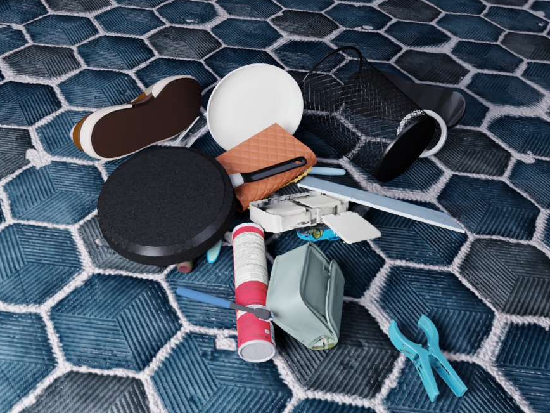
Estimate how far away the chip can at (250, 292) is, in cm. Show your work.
Edges: (249, 222), (256, 362)
Actual span across the view ~ 20.4 cm
Span in pixels = sqrt((256 - 249)**2 + (362 - 222)**2) = 140 px
Focal length ~ 580 px
Distance from the camera = focal length * actual span / span in pixels = 580 * 20.4 / 140 = 84.5 cm
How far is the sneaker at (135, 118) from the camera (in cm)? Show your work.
Edges: (77, 147), (201, 88)
Actual span across the view ~ 26.5 cm
Span in pixels = sqrt((201 - 77)**2 + (147 - 88)**2) = 137 px
Distance from the camera = focal length * actual span / span in pixels = 580 * 26.5 / 137 = 112.2 cm
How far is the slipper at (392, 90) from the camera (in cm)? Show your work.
Edges: (345, 84), (462, 117)
Actual span across the view ~ 25.7 cm
Span in pixels = sqrt((462 - 345)**2 + (117 - 84)**2) = 122 px
Distance from the camera = focal length * actual span / span in pixels = 580 * 25.7 / 122 = 122.2 cm
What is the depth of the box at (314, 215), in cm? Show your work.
Edges: (249, 214), (380, 232)
Actual span across the view ~ 20.7 cm
Span in pixels = sqrt((380 - 249)**2 + (232 - 214)**2) = 132 px
Distance from the camera = focal length * actual span / span in pixels = 580 * 20.7 / 132 = 91.0 cm
